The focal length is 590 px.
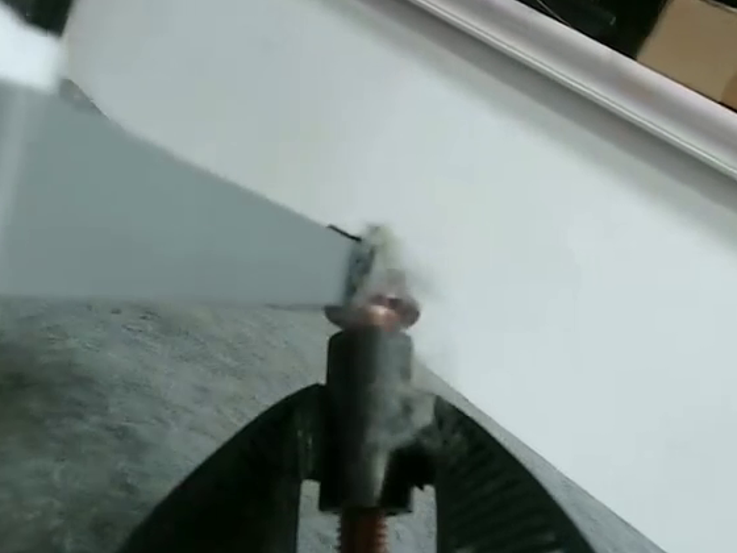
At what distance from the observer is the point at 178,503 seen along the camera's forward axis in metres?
0.089

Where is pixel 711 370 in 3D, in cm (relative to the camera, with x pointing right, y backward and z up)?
(23.5, -39.5, -6.4)

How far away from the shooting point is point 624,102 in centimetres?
40.1

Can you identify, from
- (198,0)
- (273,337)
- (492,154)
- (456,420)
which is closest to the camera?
(456,420)

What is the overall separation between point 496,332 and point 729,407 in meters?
0.167

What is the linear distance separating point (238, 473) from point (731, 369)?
1.304 feet

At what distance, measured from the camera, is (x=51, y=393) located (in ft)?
0.878

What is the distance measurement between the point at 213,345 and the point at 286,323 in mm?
79

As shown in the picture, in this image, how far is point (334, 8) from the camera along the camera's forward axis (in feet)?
1.684

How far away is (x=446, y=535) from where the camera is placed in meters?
0.085

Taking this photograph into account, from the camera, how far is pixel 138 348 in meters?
0.326

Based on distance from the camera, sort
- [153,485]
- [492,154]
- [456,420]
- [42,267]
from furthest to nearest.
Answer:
[492,154]
[153,485]
[456,420]
[42,267]

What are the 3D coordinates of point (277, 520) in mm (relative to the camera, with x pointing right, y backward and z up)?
(-14, -88, -36)

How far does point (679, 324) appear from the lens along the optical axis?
1.319 ft

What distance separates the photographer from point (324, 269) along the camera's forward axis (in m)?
0.121

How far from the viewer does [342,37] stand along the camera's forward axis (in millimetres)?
511

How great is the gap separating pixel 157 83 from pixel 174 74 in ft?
0.081

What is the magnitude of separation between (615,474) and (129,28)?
613 millimetres

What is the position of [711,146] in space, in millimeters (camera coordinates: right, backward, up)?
(222, -377, 84)

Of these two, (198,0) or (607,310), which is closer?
(607,310)

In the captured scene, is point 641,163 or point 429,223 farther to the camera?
point 429,223

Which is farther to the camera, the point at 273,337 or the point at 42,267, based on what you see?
the point at 273,337

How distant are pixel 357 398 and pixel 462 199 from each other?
0.368m
